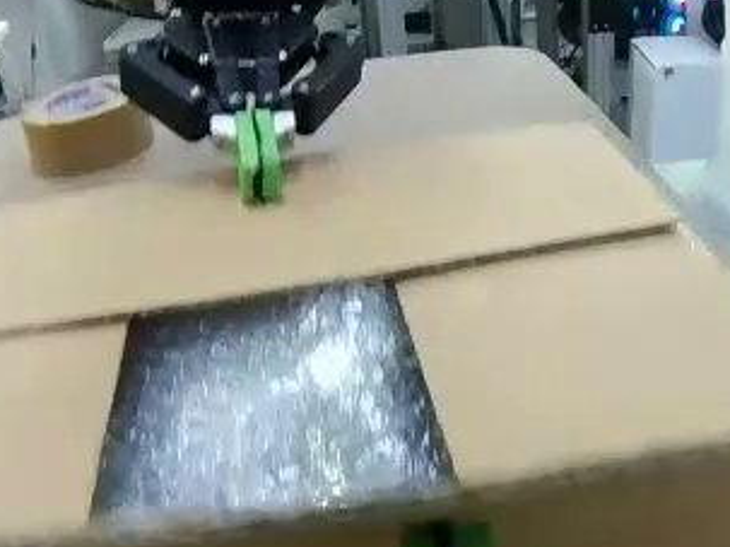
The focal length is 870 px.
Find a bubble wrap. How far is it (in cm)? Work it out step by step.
Pixel: (278, 396)
Edge pixels: (109, 426), (422, 380)
Size in the image = sqrt((422 - 109)^2 + (426 - 380)^2) = 316 px
Actual size: about 10.2 cm
Distance = focal length * actual size / size in the image = 870 * 10.2 / 316 = 28.1 cm
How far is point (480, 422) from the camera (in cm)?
25.9
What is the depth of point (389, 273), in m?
0.33
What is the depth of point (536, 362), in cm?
28.0
